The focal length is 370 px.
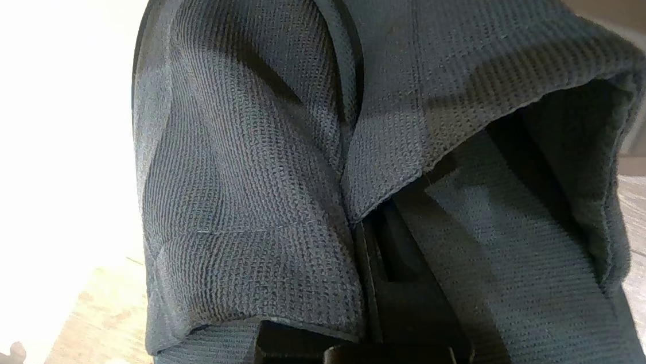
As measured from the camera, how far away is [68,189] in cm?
38.4

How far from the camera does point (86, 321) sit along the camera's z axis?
15.35 inches

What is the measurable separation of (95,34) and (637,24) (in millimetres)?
456

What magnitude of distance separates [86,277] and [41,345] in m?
0.101

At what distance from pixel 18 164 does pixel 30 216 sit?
0.193ft

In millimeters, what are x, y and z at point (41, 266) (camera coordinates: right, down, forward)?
(-311, 93, 393)

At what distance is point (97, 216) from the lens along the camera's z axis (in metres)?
0.382

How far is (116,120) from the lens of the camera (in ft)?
1.224

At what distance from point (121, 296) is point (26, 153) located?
7.42 inches

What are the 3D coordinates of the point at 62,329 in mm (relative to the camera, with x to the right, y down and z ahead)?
(-287, 162, 394)

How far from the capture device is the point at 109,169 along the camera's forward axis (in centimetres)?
37.7

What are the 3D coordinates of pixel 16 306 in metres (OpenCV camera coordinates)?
(-0.344, 0.140, 0.400)

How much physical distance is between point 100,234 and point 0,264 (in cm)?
13.4

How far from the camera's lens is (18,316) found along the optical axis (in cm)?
40.0

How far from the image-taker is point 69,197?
385mm

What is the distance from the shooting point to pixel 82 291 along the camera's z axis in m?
0.388

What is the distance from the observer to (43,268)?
0.393m

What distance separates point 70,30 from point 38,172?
0.511 ft
